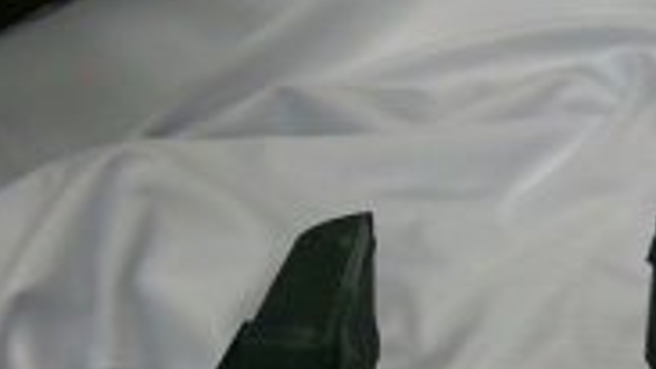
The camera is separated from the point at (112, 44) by 31.1 cm.
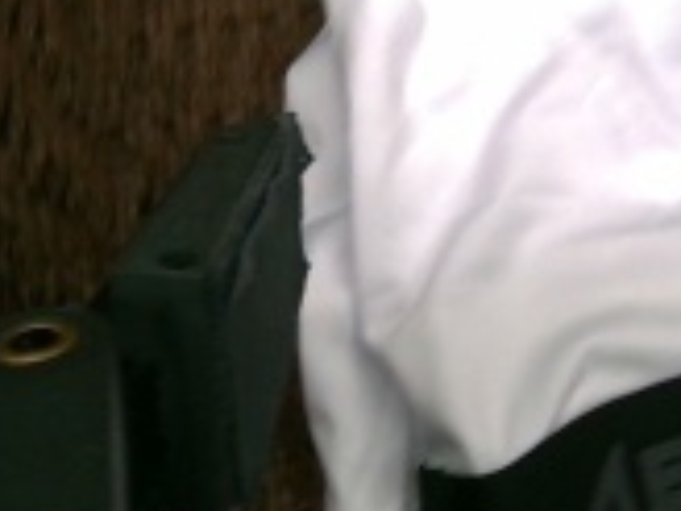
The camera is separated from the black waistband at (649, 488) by 18.2 cm.
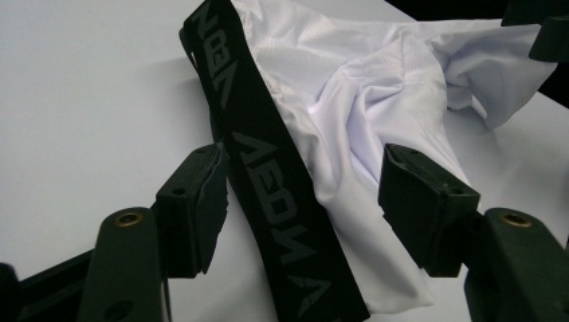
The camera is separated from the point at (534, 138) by 30.9 cm.
